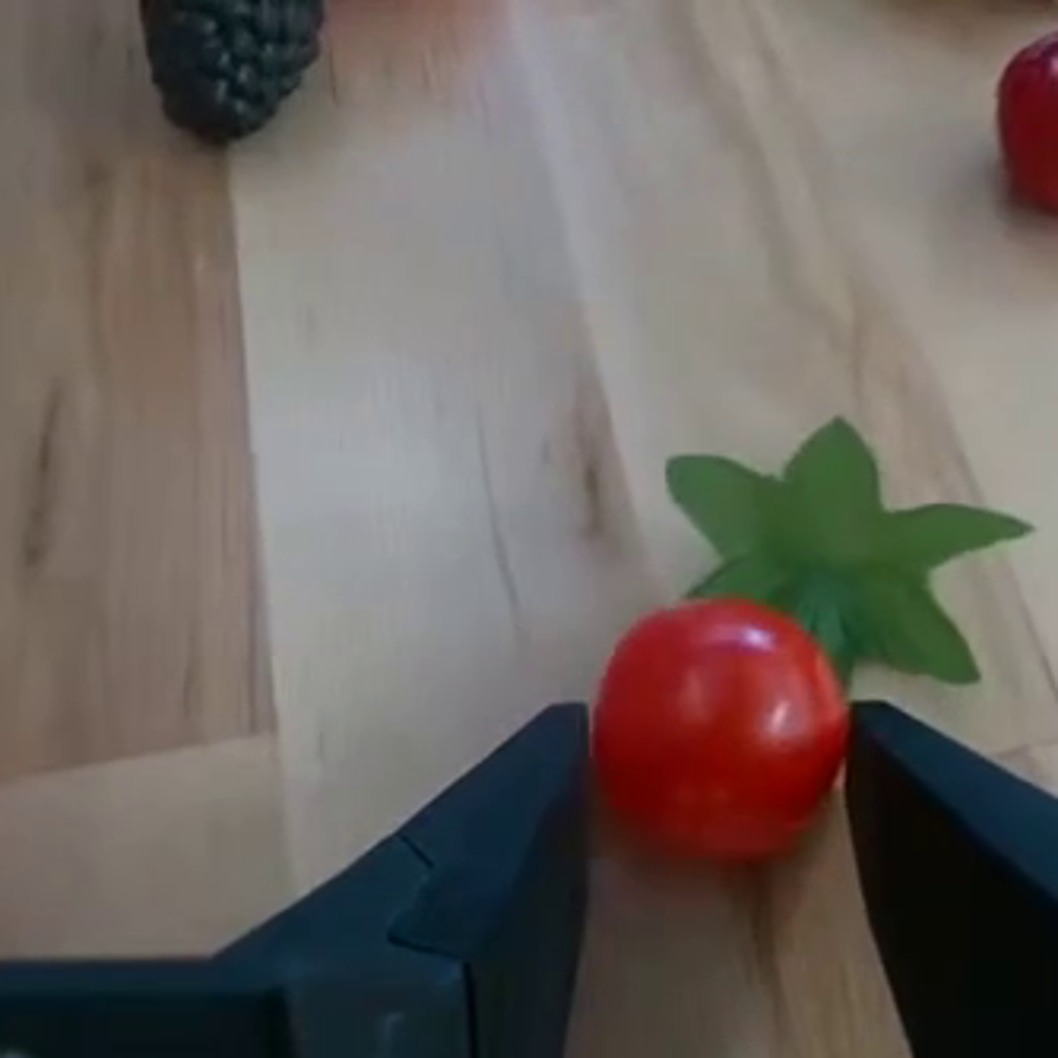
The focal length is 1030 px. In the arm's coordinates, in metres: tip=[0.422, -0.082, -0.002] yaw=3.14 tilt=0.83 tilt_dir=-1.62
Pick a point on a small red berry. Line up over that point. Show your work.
Small red berry: at (717, 726)
Spot straight below the gripper: (737, 746)
Gap right in the image ≈ -0.004 m
Gap up in the image ≈ -0.002 m
Image right, in the arm's axes = (cos(yaw), sin(yaw)) = (cos(3.14), sin(3.14)) = (-1.000, 0.002)
Image up, in the arm's axes = (-sin(yaw), cos(yaw)) = (-0.002, -1.000)
Move = gap right · image right + gap up · image up = -0.004 · (-1.000, 0.002) + (-0.002) · (-0.002, -1.000) = (0.004, 0.002) m
New position = tip + move = (0.422, -0.082) + (0.004, 0.002) = (0.426, -0.080) m
Distance to move = √(0.004² + 0.002²) = 0.004 m
Lined up before moving (within 0.02 m)? 0.004 < 0.02, so yes
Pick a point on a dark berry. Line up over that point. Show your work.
Dark berry: at (229, 58)
Spot straight below the gripper: (737, 746)
Gap right in the image ≈ -0.066 m
Gap up in the image ≈ 0.088 m
Image right, in the arm's axes = (cos(yaw), sin(yaw)) = (cos(3.14), sin(3.14)) = (-1.000, 0.002)
Image up, in the arm's axes = (-sin(yaw), cos(yaw)) = (-0.002, -1.000)
Move = gap right · image right + gap up · image up = -0.066 · (-1.000, 0.002) + 0.088 · (-0.002, -1.000) = (0.066, -0.088) m
New position = tip + move = (0.422, -0.082) + (0.066, -0.088) = (0.488, -0.170) m
Distance to move = √(0.066² + (-0.088)²) = 0.110 m
Lined up before moving (within 0.02 m)? 0.110 ≥ 0.02, so no
